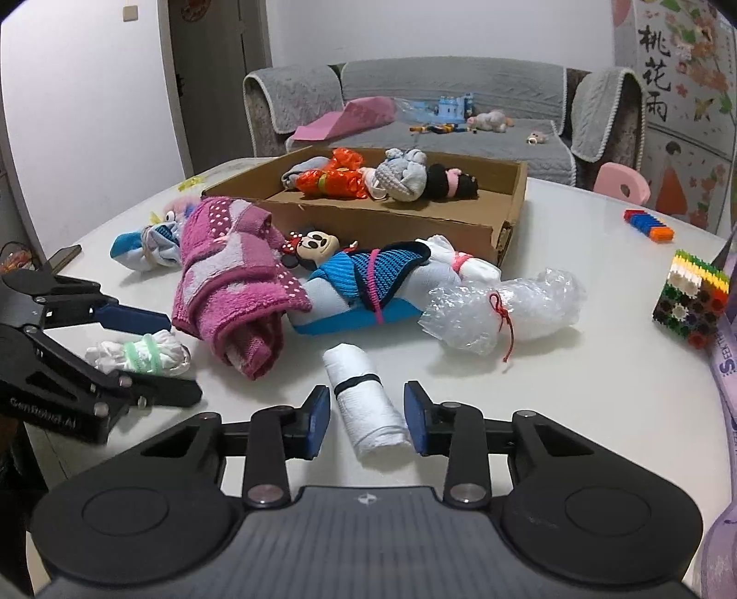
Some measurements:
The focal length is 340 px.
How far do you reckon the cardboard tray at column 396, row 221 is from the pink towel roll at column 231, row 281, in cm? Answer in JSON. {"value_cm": 12.8}
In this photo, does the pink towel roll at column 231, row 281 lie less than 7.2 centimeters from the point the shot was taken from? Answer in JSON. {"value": false}
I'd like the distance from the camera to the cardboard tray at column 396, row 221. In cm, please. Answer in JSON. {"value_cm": 24.3}
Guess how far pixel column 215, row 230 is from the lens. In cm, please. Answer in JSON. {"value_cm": 21.5}
